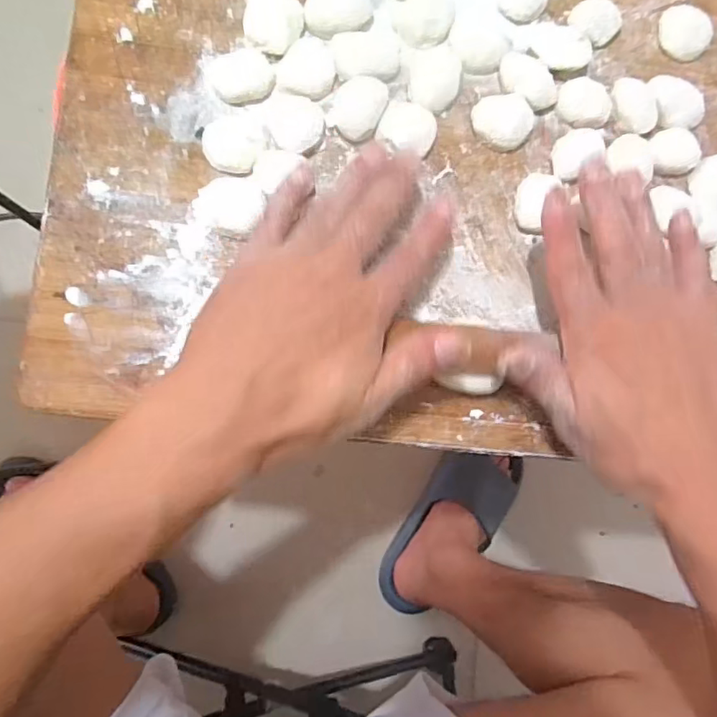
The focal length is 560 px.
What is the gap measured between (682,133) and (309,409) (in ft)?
1.005

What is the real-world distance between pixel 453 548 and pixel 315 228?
48.9 cm

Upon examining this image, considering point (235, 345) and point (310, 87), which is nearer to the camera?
point (235, 345)

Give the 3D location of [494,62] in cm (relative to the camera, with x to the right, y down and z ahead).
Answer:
(8.6, -18.6, 35.5)

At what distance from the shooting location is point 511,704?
44.0 cm

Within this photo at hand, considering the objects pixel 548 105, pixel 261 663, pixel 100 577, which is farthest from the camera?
pixel 261 663

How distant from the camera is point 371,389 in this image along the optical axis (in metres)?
0.267

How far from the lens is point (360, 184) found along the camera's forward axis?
296 mm

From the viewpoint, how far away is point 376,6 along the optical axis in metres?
0.352

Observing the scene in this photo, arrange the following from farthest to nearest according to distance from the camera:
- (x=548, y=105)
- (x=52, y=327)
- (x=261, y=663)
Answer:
(x=261, y=663) > (x=548, y=105) > (x=52, y=327)

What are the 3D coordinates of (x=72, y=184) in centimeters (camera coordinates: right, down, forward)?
(-16.1, -9.8, 31.8)

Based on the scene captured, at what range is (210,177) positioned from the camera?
32.9cm

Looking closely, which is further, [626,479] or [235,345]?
[626,479]

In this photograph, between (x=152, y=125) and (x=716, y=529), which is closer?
(x=716, y=529)

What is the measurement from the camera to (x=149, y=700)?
0.405 m

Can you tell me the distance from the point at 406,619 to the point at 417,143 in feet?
2.169

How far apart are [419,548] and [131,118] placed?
0.574 metres

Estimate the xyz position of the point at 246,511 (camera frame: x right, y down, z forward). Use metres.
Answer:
(-0.153, 0.210, 0.773)

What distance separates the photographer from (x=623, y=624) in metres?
0.430

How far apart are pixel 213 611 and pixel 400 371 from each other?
0.614 meters

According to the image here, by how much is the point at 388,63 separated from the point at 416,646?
718 millimetres

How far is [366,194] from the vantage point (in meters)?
0.296

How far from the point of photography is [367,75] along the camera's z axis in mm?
344
